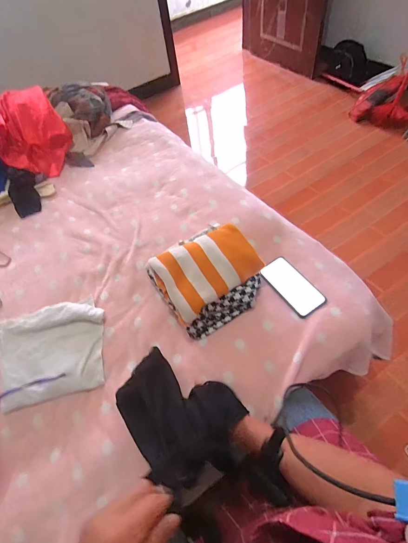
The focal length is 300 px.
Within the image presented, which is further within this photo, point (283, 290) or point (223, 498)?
point (283, 290)

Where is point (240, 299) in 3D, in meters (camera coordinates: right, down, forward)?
(0.082, 0.063, 0.685)

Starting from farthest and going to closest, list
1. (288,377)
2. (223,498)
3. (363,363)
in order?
(363,363)
(288,377)
(223,498)

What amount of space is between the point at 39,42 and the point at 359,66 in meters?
2.33

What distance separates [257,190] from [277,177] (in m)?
0.16

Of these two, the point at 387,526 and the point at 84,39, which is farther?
the point at 84,39

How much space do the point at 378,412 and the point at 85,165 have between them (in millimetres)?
1332

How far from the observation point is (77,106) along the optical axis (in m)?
1.14

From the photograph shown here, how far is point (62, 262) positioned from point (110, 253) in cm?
13.5

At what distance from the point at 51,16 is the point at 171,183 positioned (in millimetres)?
2088

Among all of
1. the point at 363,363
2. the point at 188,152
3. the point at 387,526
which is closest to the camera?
the point at 387,526

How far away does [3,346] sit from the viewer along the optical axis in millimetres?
697

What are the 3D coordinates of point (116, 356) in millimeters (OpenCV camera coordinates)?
(-203, 197, 702)

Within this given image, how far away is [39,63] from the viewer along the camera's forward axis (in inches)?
85.85

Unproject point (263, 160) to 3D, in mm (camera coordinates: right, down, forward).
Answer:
(381, -716, 1944)

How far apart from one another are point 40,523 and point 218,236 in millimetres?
660

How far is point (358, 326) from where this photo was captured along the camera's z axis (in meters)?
0.67

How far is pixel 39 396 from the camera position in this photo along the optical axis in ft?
2.13

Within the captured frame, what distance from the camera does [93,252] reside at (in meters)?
0.85

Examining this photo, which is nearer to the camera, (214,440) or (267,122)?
(214,440)

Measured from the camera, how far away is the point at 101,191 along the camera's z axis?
0.99 metres

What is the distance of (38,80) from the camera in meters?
2.25

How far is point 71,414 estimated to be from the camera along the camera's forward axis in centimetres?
64.4
